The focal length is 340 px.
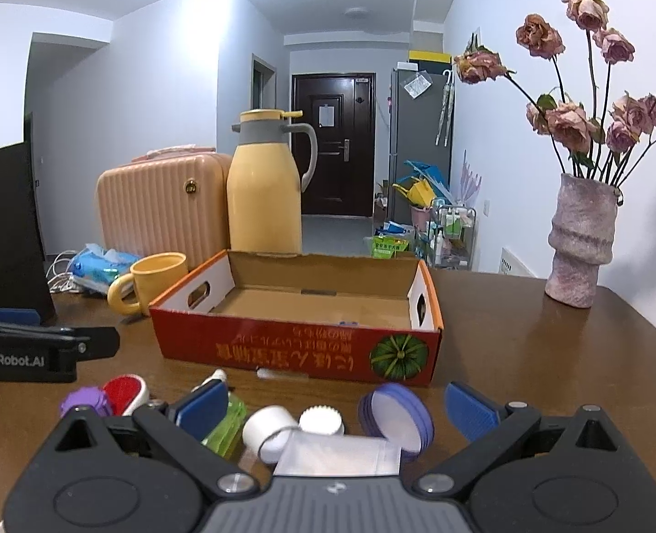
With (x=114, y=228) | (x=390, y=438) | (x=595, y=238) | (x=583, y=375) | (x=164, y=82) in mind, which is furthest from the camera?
(x=164, y=82)

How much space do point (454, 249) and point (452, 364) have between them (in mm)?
1829

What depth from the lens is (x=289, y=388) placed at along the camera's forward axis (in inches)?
13.33

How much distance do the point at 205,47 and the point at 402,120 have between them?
6.152 feet

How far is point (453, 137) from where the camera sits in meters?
2.712

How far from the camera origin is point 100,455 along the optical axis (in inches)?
2.03

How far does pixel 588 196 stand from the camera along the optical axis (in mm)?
454

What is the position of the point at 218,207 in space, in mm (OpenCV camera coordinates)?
(-203, -113, 609)

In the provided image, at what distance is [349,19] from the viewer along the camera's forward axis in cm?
339.5

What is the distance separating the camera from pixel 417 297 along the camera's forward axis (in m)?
0.476

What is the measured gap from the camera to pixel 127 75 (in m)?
2.544

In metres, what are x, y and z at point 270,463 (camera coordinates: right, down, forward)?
(-0.048, 0.159, 0.242)

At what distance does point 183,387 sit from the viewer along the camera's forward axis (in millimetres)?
334

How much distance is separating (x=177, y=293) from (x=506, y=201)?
5.099 feet

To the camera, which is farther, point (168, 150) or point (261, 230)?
point (168, 150)

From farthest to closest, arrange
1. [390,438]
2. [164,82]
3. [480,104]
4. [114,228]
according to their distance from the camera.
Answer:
[164,82] > [480,104] > [114,228] > [390,438]

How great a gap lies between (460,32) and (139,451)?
3.160 m

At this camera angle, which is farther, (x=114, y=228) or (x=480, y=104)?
(x=480, y=104)

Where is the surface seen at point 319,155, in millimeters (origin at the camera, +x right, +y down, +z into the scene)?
(-134, -1599, 4738)

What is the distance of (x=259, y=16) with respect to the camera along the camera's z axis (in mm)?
3091

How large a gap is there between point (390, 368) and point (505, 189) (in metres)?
1.514

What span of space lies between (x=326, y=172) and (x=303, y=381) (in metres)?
4.664

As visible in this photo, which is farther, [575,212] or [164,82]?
[164,82]
